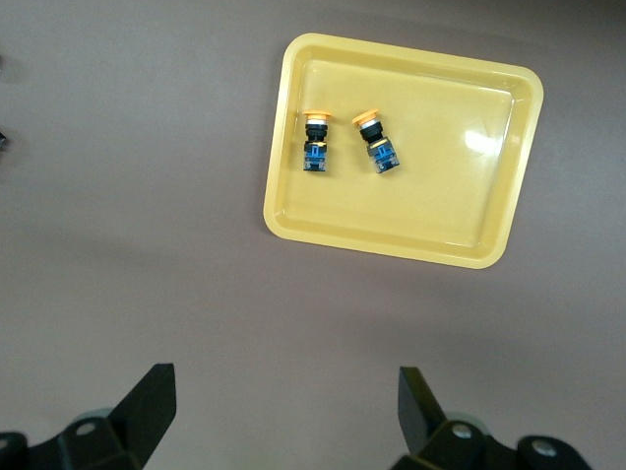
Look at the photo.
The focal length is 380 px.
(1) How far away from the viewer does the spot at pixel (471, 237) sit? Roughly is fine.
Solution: approx. 21 in
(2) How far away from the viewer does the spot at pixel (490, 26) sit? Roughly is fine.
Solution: approx. 19 in
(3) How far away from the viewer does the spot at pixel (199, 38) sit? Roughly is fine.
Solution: approx. 20 in
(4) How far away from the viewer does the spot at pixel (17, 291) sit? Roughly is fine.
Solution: approx. 23 in
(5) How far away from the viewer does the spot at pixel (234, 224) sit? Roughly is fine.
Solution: approx. 22 in
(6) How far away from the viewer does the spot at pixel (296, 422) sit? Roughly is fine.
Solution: approx. 24 in
